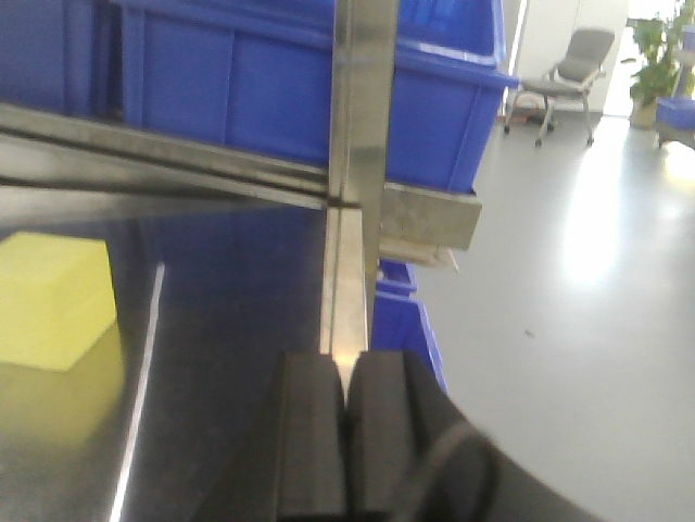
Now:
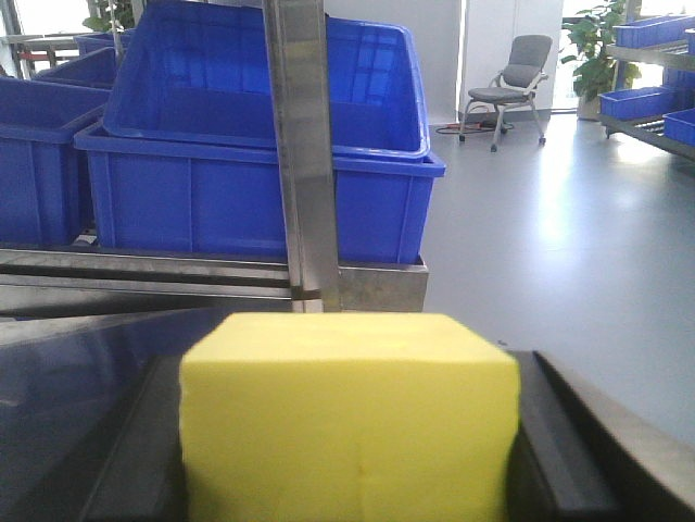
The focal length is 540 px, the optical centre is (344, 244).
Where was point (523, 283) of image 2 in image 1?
[556, 275]
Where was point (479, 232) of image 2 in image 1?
[514, 220]
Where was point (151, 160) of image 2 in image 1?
[192, 29]
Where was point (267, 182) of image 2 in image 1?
[317, 73]
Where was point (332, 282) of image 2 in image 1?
[375, 196]
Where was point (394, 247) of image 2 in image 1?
[447, 172]
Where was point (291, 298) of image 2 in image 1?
[327, 206]
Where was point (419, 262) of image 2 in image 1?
[472, 194]
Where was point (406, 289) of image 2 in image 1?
[454, 221]
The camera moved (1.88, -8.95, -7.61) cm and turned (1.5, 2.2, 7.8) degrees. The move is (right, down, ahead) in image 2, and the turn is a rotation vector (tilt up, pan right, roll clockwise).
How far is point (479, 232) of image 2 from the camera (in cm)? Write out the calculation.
Same point in image 1: (514, 220)
Lens distortion: small
Without the rotation = (514, 220) rotated by (-1.5, -2.2, -7.8) degrees = (488, 213)
Parallax in y = 213 − 232 = -19 px
Pixels from centre = 213 − 244 = -31 px
Depth = (focal length × move down − pixels from centre × move ahead) ÷ parallax = (540 × (-8.95) − (-31) × (-7.61)) ÷ (-19) = (-4833 − 235.91) ÷ (-19) = -5068.91 ÷ (-19) = 266.8 cm
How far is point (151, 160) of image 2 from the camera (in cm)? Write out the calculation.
Same point in image 1: (192, 29)
Lens distortion: small
Without the rotation = (192, 29) rotated by (-1.5, -2.2, -7.8) degrees = (144, 67)
Parallax in y = 67 − 160 = -93 px
Pixels from centre = 67 − 244 = -177 px
Depth = (focal length × move down − pixels from centre × move ahead) ÷ parallax = (540 × (-8.95) − (-177) × (-7.61)) ÷ (-93) = (-4833 − 1346.97) ÷ (-93) = -6179.97 ÷ (-93) = 66.5 cm
